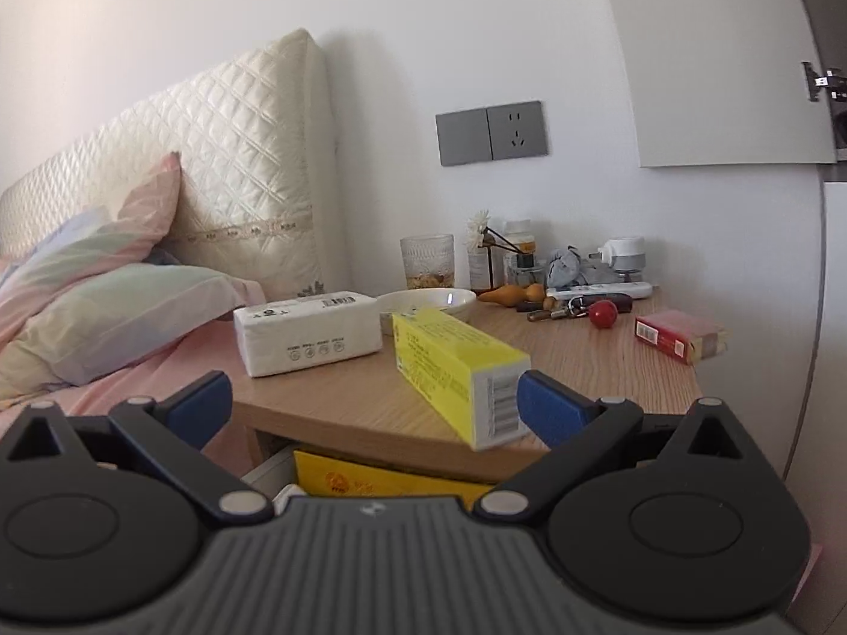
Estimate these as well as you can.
Since the red pack at (675,338) won't move, the white tissue pack at (308,332) must go to the right in the image to meet it.
from the camera's view, the red ball is, relative to the white tissue pack at (308,332), on the right.
Vertical direction of the red ball from the wall socket in the frame: down
Moving the wall socket over to the red pack at (675,338) requires a horizontal shift in the frame to the right.
